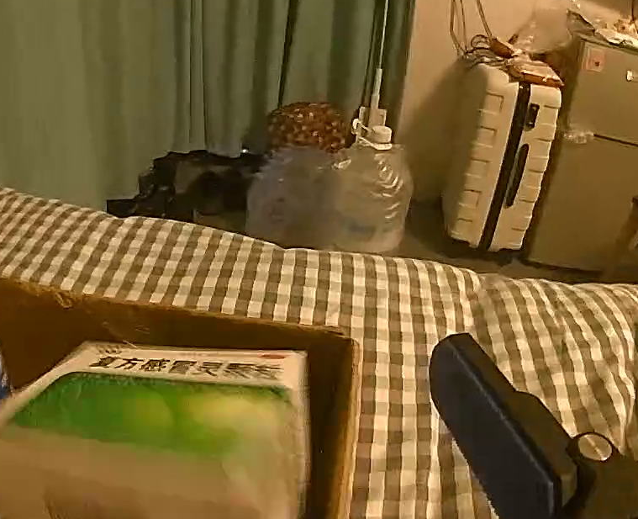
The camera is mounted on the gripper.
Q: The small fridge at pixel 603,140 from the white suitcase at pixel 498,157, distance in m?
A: 0.39 meters
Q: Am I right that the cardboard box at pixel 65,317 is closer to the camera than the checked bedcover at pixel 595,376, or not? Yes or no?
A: yes
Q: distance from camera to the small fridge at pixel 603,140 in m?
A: 1.49 meters
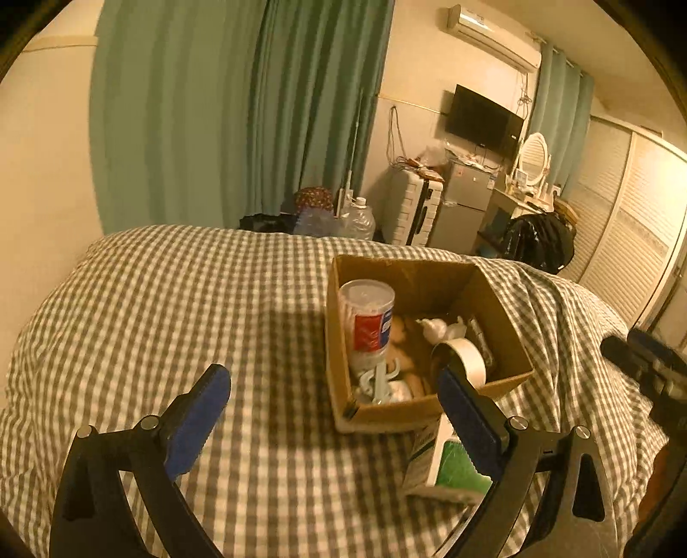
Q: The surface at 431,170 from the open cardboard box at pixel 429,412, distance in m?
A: 1.79 meters
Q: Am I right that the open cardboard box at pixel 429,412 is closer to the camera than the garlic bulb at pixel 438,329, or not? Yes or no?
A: yes
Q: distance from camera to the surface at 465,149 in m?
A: 1.73 meters
